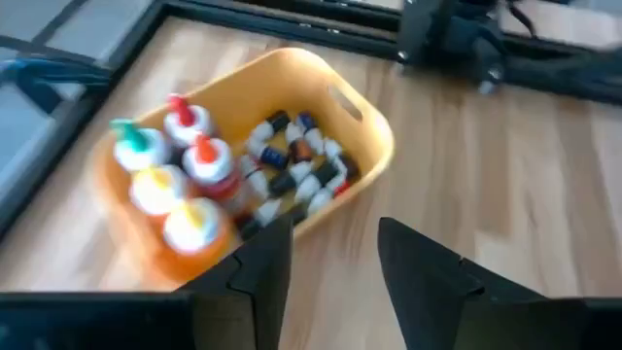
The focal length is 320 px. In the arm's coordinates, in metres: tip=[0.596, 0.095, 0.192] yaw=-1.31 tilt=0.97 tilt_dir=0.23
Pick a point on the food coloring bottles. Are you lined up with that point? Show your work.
Food coloring bottles: pixel (296, 169)
Where the gripper would land if lowered straight down: (318, 324)
Offset right in the picture: about -0.019 m
Offset up in the picture: about 0.117 m
Picture right, in the arm's axes = (cos(yaw), sin(yaw)) = (cos(-1.31), sin(-1.31)) = (0.258, -0.966)
Picture up, in the arm's axes = (-sin(yaw), cos(yaw)) = (0.966, 0.258)
Move = offset right * picture right + offset up * picture up = -0.019 * (0.258, -0.966) + 0.117 * (0.966, 0.258) = (0.108, 0.049) m
Goal = tip + move = (0.596, 0.095) + (0.108, 0.049) = (0.704, 0.144) m
Length of the move = sqrt(0.108^2 + 0.049^2) = 0.119 m
Lined up (within 0.02 m)? 0.119 >= 0.02, so no
